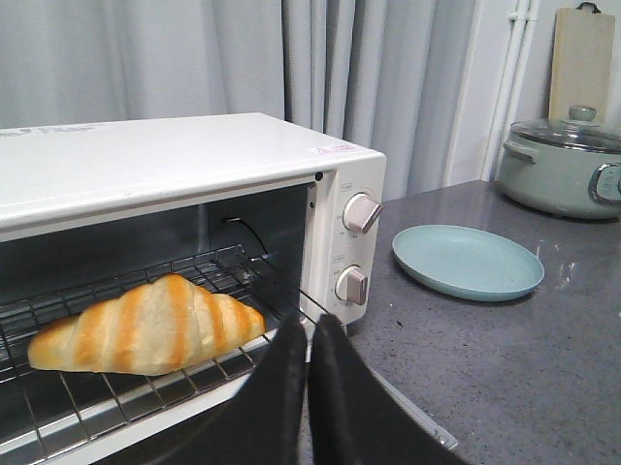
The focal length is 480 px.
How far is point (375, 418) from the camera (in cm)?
7.1
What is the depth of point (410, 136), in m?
0.858
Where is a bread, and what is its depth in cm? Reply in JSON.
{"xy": [167, 325], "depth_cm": 32.7}
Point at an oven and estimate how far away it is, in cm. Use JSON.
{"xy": [255, 205], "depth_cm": 45.7}
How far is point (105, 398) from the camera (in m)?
0.350
